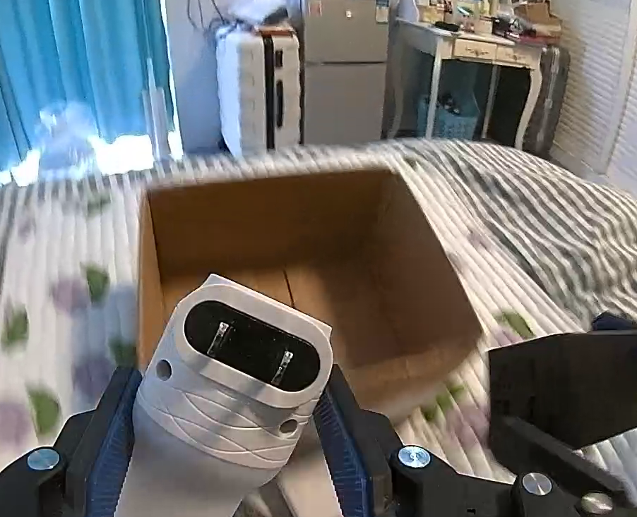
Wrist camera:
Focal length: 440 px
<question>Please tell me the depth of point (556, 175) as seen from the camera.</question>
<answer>about 22.2 inches</answer>
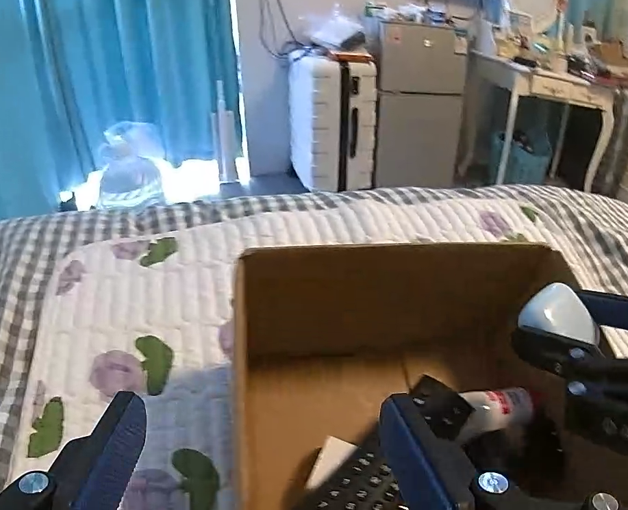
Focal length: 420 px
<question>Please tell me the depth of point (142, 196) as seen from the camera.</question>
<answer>about 52.1 inches</answer>
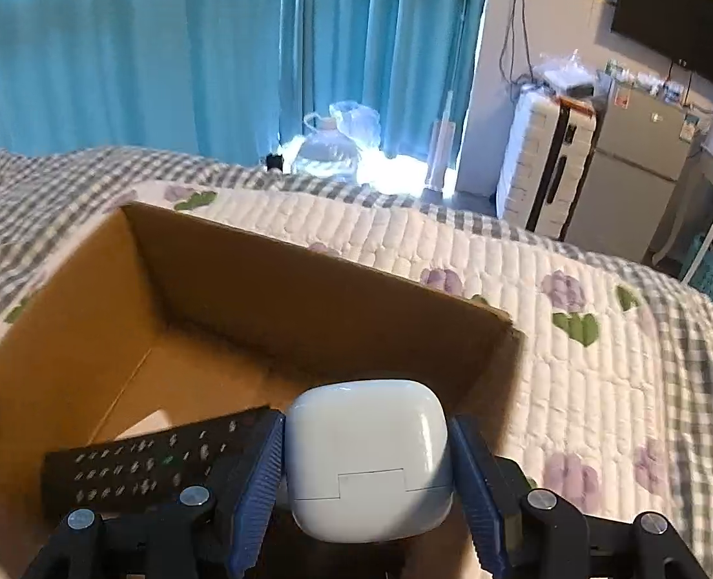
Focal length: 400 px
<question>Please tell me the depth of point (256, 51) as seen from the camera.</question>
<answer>about 60.5 inches</answer>
